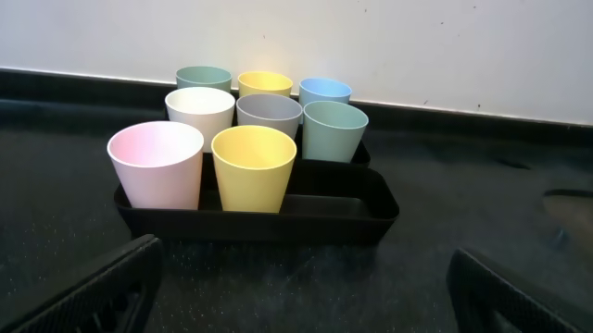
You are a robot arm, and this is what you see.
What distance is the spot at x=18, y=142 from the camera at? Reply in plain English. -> Its depth is about 388 mm.
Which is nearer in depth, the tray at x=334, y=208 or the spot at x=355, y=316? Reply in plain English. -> Pretty sure it's the spot at x=355, y=316.
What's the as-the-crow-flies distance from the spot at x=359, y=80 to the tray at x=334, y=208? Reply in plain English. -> Around 277 mm.
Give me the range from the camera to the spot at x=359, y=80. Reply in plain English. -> Somewhere near 532 mm.
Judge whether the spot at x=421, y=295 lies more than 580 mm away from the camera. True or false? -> false
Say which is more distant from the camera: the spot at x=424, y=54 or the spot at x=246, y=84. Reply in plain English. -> The spot at x=424, y=54, I'd say.
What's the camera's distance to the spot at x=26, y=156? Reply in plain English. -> Somewhere near 367 mm.
